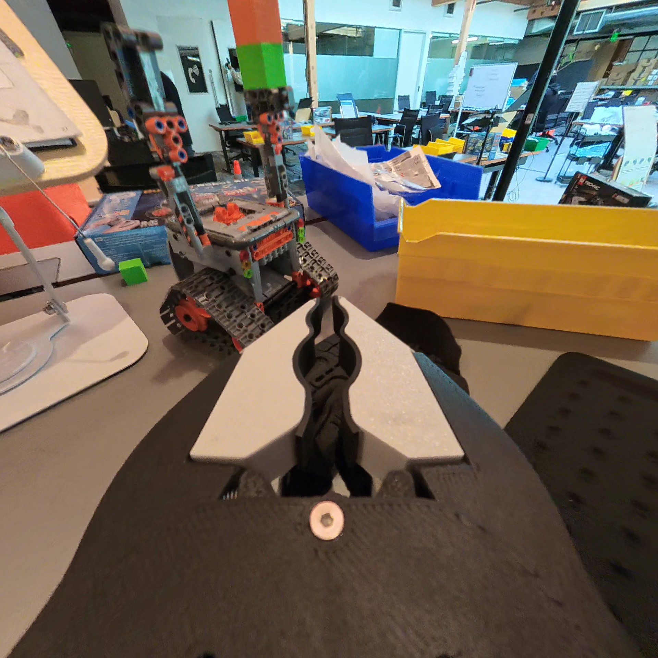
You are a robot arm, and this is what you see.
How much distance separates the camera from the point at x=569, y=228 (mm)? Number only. 311
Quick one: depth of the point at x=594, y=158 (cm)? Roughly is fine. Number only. 399
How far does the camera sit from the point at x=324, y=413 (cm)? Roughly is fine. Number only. 20
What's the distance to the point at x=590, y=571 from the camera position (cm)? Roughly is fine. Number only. 13
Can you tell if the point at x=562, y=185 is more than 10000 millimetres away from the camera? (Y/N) N
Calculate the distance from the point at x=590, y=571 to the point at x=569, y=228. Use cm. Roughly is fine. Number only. 32
